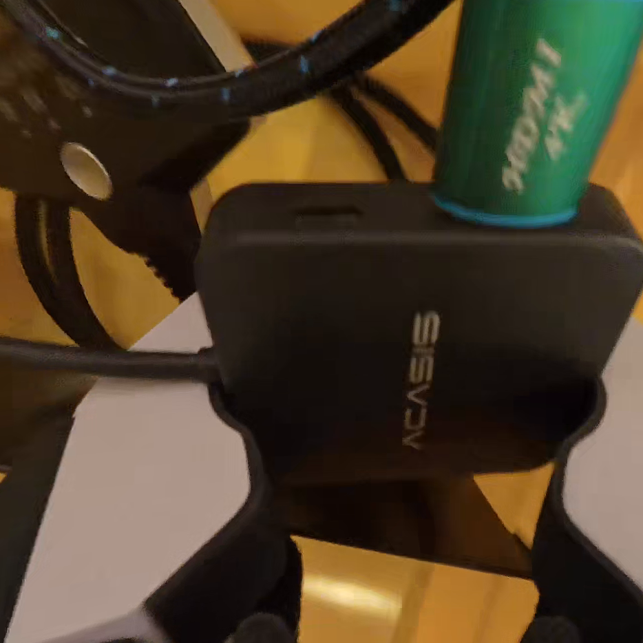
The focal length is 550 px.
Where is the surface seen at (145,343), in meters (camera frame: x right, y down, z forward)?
(-0.031, 0.004, 0.109)

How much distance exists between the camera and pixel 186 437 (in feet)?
0.284

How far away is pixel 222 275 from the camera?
78mm

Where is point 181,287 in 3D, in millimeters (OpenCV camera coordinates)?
(-37, -9, 163)

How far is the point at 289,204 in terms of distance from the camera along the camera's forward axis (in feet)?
0.252

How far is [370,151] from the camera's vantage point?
0.669 feet

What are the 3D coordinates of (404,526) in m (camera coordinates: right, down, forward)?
(0.023, 0.055, 0.144)

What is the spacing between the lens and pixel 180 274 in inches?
6.25

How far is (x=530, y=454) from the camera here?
3.88 inches

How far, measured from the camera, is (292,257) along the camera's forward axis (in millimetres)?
75

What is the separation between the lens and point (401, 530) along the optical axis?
0.143m

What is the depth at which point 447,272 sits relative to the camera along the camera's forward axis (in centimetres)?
7.4
